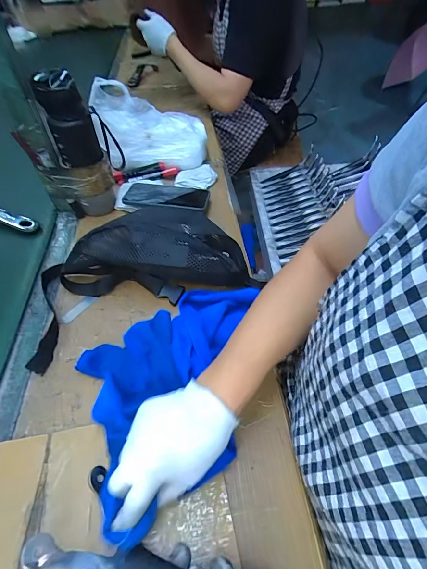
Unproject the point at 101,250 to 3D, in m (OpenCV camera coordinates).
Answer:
(-0.165, -0.051, 0.450)

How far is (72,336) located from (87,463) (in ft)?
0.577

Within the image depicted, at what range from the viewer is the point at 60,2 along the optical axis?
1836mm

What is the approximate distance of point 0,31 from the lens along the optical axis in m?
0.417

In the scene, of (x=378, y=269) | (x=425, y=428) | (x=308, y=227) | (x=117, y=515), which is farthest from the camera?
(x=308, y=227)

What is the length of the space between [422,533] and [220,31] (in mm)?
1114

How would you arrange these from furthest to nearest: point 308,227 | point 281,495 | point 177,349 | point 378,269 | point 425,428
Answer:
point 308,227 → point 177,349 → point 281,495 → point 378,269 → point 425,428

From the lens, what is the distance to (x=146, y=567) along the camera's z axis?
262 mm

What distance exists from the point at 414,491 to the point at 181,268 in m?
0.340

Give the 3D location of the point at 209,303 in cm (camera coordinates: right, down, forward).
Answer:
(-0.5, 2.7, 44.6)

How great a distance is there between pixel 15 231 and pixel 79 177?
6.71 inches

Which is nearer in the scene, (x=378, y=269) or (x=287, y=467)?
(x=378, y=269)

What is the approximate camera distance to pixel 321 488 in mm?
238

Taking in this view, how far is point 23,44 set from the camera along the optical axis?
5.691ft

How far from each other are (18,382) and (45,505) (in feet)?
0.501

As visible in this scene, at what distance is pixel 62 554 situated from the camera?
25.7 centimetres

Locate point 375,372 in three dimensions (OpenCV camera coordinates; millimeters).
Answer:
(95, 52, 179)

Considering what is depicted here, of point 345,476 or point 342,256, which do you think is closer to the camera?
point 345,476

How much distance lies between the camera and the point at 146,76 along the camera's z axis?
118.9 cm

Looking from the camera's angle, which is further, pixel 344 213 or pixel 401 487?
pixel 344 213

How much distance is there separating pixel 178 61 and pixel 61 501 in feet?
3.561

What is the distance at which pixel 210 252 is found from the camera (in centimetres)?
44.4

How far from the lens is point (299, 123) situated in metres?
1.085
